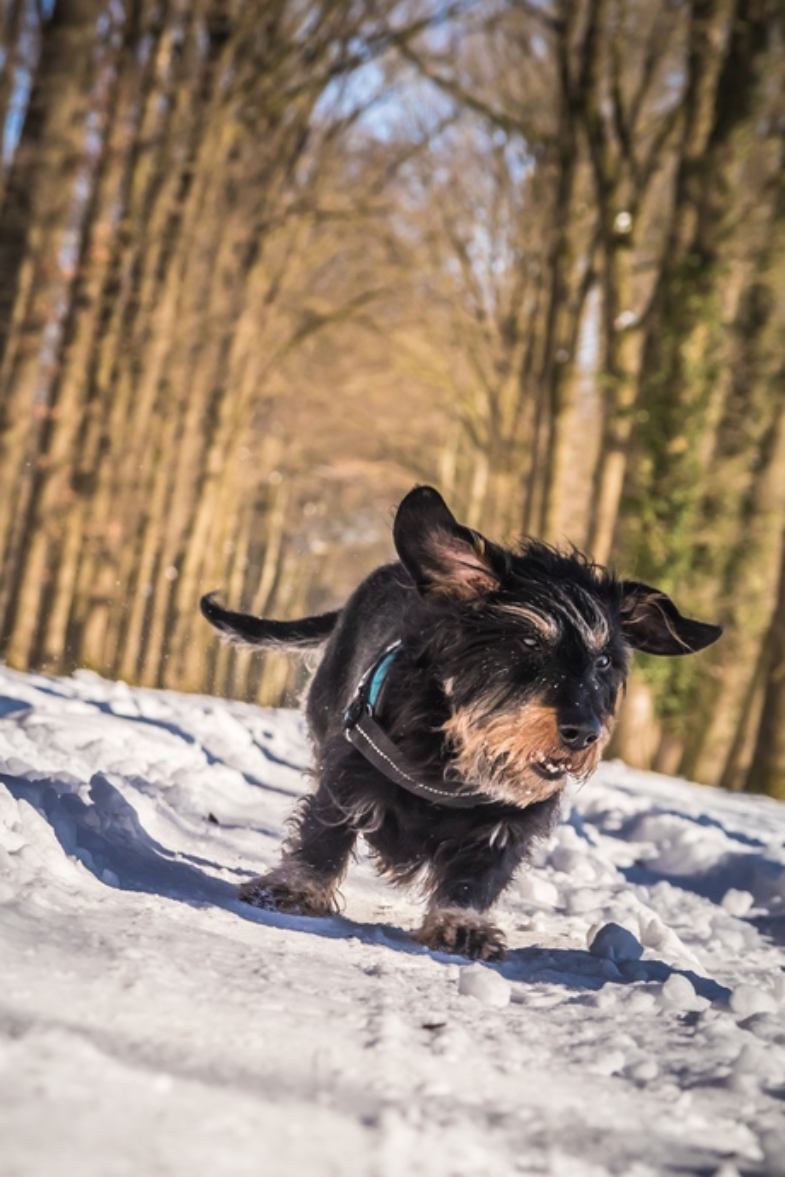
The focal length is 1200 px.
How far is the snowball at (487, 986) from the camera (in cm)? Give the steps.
Edge pixels: (459, 974), (511, 997)
Real span ≈ 15.2 cm
Span in pixels = √((511 − 459)² + (997 − 974)²) = 57 px
Distance from the camera = focal length × real span / span in pixels = 1200 × 15.2 / 57 = 320.0 cm
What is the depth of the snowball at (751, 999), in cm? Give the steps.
Edge pixels: (728, 1003), (779, 1003)
Real span ≈ 13.6 cm
Span in pixels = 779 − 728 = 51 px
Distance from the camera = focal length × real span / span in pixels = 1200 × 13.6 / 51 = 320.0 cm
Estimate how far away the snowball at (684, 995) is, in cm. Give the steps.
Edge pixels: (659, 1000), (708, 1000)
Real span ≈ 13.1 cm
Span in pixels = 708 − 659 = 49 px
Distance from the camera = focal length × real span / span in pixels = 1200 × 13.1 / 49 = 320.8 cm
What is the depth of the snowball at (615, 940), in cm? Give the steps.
Edge pixels: (587, 945), (642, 945)
Real span ≈ 18.3 cm
Span in pixels = 642 − 587 = 55 px
Distance from the camera = focal length × real span / span in pixels = 1200 × 18.3 / 55 = 399.3 cm
